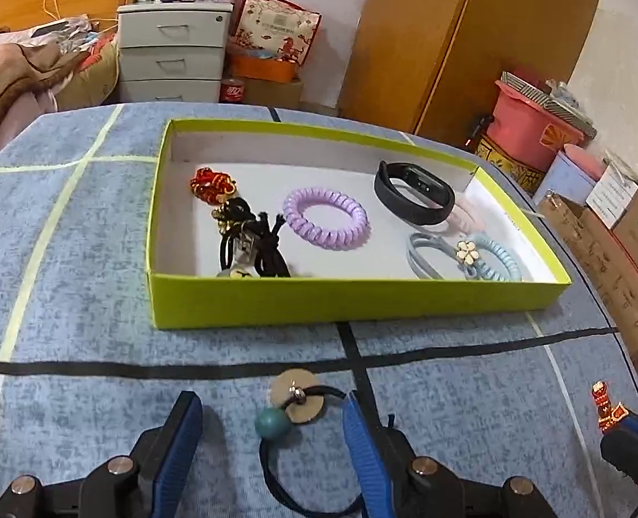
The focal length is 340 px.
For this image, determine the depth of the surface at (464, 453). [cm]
12.7 centimetres
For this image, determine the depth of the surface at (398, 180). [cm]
29.0 centimetres
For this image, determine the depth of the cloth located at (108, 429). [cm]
9.4 centimetres
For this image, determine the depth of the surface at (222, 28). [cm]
96.8 centimetres
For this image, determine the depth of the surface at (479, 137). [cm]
103.2 centimetres
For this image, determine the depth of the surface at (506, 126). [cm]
92.6 centimetres
